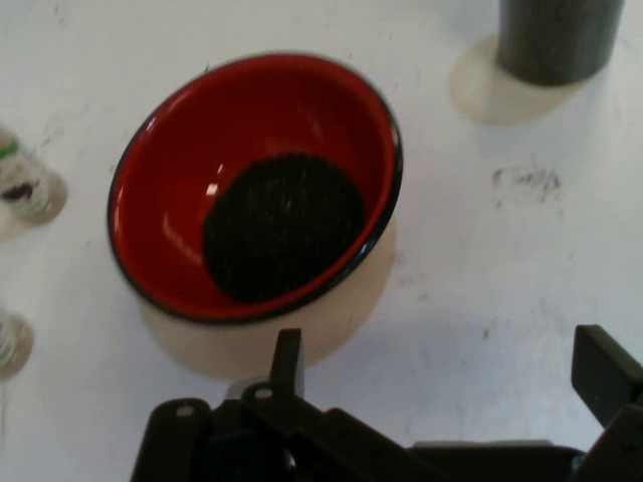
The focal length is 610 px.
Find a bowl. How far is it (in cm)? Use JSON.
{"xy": [255, 191], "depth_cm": 36.2}
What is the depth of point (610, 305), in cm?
29.1
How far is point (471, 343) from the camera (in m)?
0.30
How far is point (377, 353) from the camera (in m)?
0.31
